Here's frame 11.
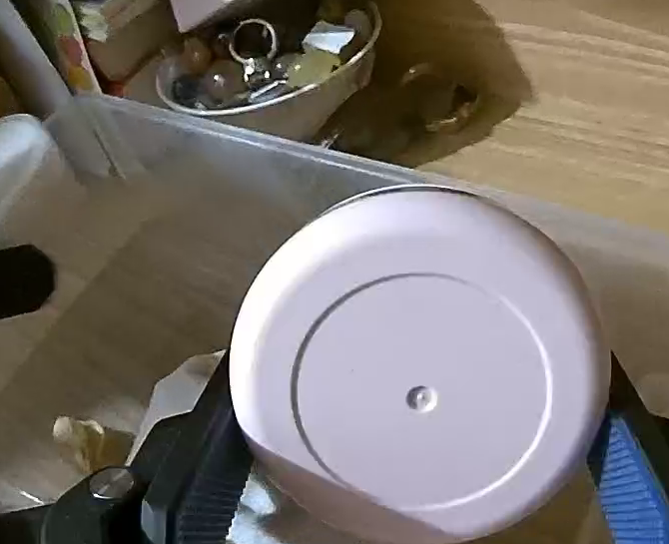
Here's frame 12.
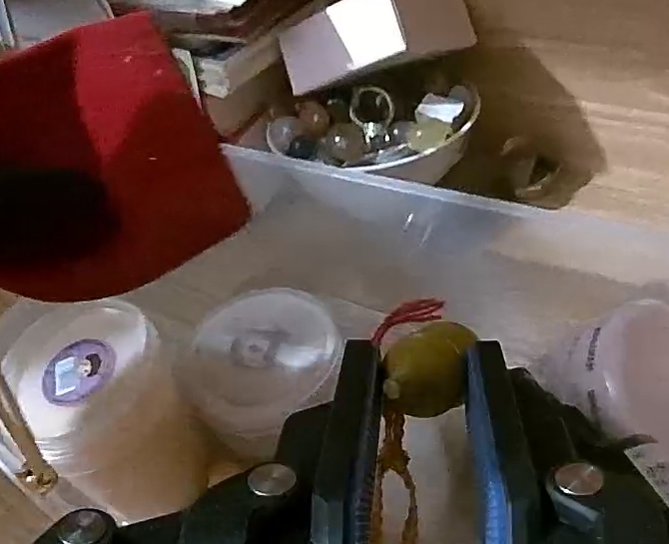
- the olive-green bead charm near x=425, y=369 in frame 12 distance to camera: 4.6 inches
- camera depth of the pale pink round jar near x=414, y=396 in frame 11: 3.6 inches
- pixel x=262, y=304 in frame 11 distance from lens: 3.6 inches
